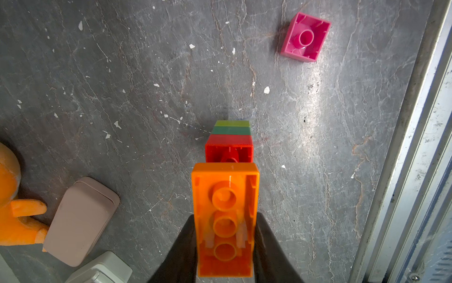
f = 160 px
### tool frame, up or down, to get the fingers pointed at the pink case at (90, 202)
In the tool frame, the vertical direction toward the pink case at (90, 202) is down.

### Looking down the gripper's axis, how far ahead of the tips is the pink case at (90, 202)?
About 9.9 cm, forward only.

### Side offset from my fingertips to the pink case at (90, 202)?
It comes to 19.3 cm to the left.

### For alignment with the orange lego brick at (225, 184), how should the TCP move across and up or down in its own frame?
The move is 0.0 cm to the left and 3.4 cm up.

